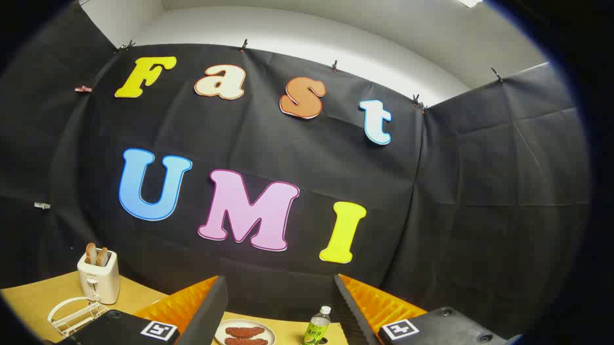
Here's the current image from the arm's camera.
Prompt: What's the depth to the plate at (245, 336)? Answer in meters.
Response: 0.460m

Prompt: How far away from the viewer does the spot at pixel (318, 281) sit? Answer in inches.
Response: 31.6in

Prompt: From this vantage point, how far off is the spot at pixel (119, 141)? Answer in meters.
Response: 0.684m

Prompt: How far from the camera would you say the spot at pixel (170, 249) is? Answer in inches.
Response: 26.4in

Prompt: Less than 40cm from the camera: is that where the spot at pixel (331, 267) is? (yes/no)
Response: no

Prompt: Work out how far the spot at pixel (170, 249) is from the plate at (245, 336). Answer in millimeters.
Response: 484mm

